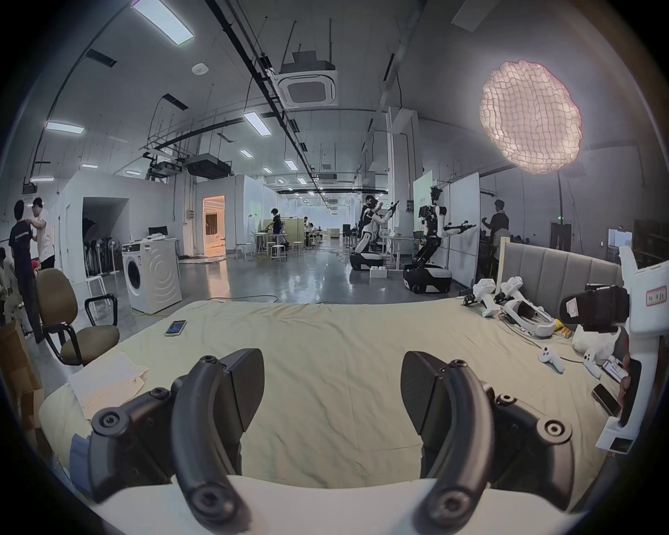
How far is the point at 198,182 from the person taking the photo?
19.366 feet

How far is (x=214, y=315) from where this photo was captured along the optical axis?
82.5 centimetres

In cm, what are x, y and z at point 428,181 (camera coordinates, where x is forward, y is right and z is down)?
(343.7, 185.8, -173.2)

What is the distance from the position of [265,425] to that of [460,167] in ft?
28.293

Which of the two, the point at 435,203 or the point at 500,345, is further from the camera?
the point at 435,203

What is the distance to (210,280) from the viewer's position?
3297 mm

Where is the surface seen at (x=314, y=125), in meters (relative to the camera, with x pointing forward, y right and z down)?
(5.721, -0.713, -4.965)

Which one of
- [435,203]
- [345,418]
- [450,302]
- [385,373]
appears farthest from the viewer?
[435,203]

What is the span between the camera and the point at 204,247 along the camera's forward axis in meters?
6.170

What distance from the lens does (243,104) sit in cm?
329.9

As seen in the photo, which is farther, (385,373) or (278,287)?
(278,287)

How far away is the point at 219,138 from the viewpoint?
16.388ft

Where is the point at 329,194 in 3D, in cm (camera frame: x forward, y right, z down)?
(680.2, -19.7, -263.9)

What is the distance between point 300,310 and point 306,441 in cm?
68.5

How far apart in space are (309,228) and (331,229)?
2.598 ft

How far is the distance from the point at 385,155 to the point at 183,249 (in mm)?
7880

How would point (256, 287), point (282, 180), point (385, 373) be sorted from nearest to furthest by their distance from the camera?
1. point (385, 373)
2. point (256, 287)
3. point (282, 180)

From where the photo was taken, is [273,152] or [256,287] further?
[273,152]

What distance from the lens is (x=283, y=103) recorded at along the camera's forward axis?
8.728ft

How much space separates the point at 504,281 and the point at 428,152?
681.6 cm

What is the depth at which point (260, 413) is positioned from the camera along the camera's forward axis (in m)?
0.339

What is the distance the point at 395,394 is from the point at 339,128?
293.78 inches

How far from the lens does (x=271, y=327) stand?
75.3cm
